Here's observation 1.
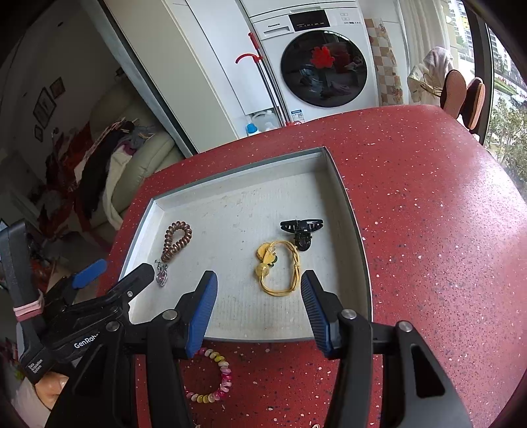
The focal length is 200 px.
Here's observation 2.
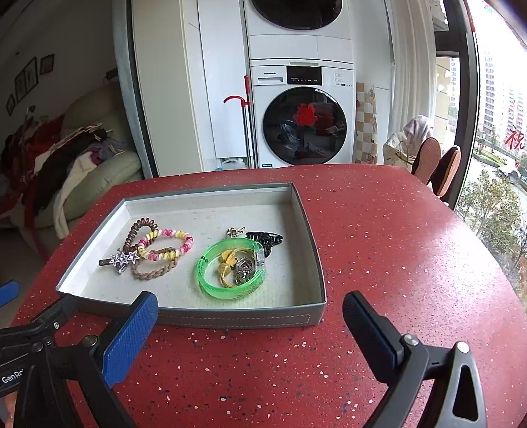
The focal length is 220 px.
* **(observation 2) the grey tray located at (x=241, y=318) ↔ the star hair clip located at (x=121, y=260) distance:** 178mm
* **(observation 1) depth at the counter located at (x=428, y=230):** 155mm
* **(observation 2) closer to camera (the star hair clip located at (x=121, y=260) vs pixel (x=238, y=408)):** pixel (x=238, y=408)
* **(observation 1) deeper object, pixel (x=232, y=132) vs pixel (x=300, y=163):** pixel (x=232, y=132)
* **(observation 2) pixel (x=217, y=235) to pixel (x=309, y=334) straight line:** 170mm
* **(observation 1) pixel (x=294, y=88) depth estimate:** 962mm
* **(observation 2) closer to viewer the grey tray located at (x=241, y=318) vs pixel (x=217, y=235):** the grey tray located at (x=241, y=318)
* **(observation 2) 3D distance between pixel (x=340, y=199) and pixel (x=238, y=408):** 327mm
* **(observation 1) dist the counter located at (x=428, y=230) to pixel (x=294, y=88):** 1127mm
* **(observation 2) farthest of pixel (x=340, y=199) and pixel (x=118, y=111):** pixel (x=118, y=111)
